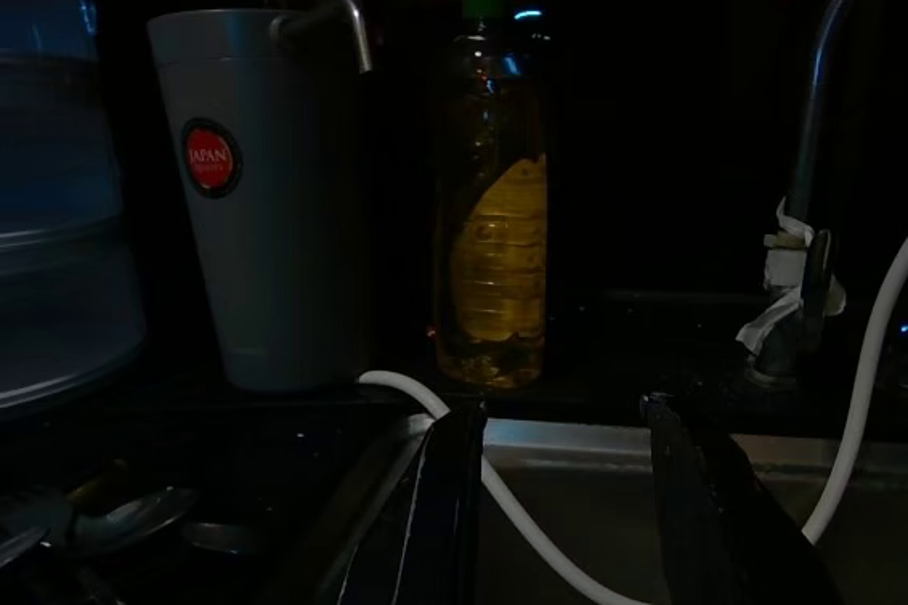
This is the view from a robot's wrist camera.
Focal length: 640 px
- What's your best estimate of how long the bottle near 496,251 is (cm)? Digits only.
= 24
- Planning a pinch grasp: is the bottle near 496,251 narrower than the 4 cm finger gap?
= No
